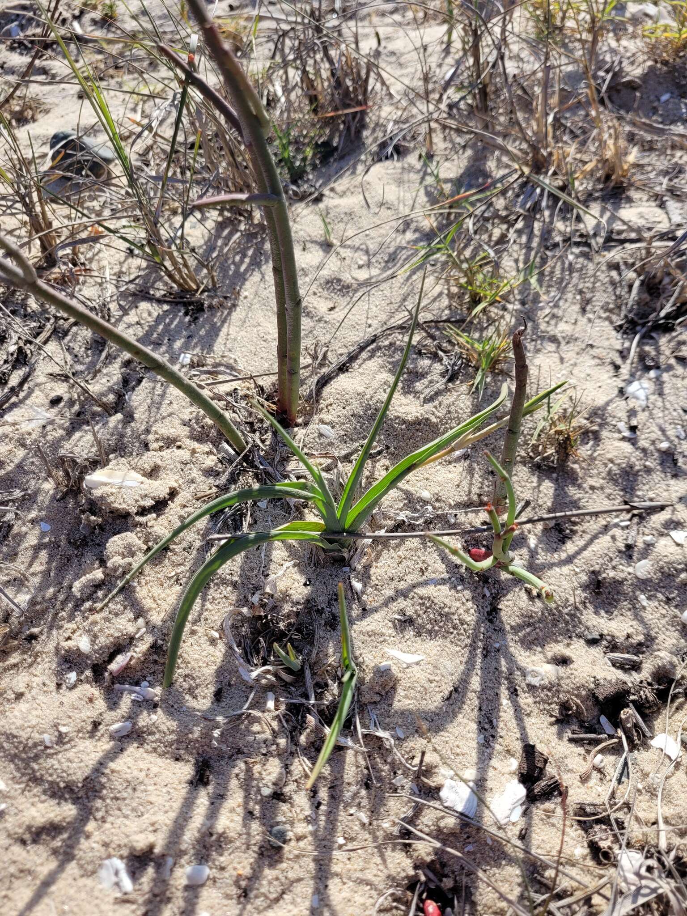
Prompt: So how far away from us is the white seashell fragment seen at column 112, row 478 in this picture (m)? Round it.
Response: 0.43

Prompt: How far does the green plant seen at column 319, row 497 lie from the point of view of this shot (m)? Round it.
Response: 0.37

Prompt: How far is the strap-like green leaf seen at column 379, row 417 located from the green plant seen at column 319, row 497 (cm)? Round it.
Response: 5

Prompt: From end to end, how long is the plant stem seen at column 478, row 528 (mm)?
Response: 214

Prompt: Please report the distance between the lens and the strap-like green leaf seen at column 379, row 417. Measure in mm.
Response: 368

